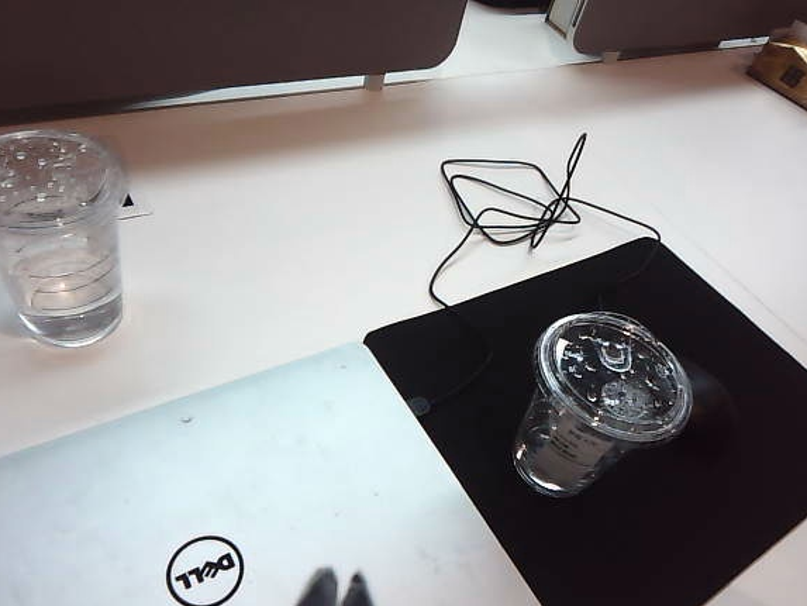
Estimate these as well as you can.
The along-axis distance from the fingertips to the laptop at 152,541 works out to 7.6 in.
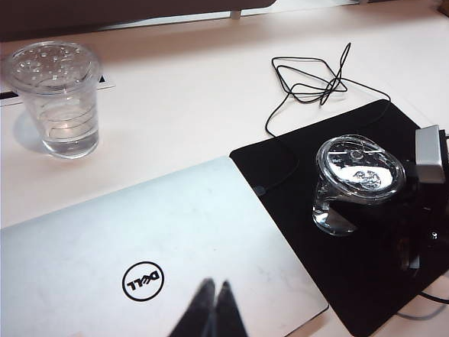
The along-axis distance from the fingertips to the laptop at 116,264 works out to 7.6 in.
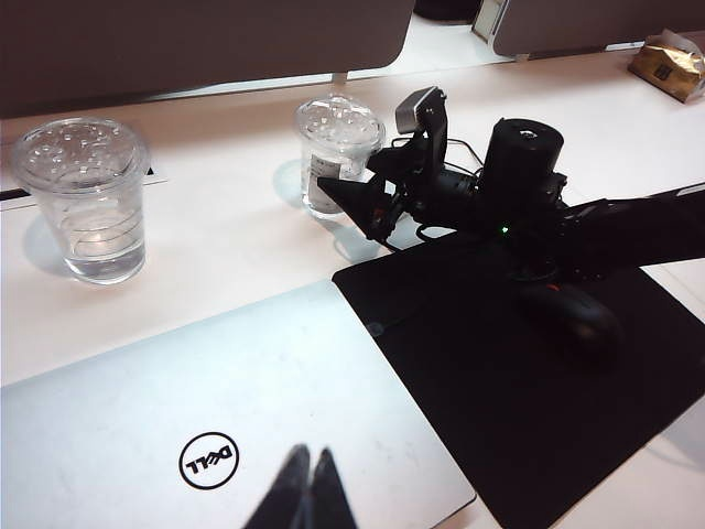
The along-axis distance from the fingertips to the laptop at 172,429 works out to 7.6 in.
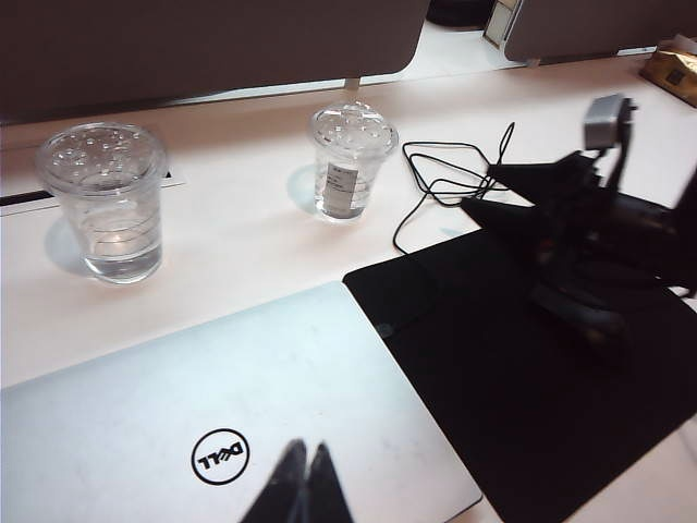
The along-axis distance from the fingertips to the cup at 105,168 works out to 12.2 in.
